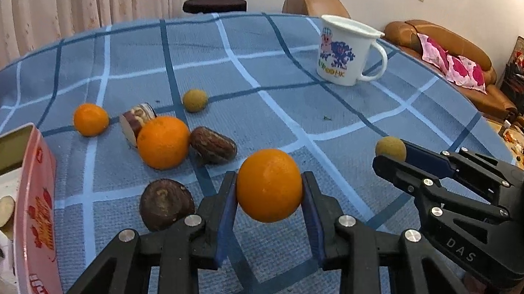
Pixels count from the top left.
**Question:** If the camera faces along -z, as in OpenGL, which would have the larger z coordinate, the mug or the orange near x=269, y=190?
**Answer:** the orange

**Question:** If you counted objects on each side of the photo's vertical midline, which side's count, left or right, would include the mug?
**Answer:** right

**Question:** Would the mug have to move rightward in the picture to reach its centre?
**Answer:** no

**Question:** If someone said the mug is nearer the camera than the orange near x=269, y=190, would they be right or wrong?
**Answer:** wrong

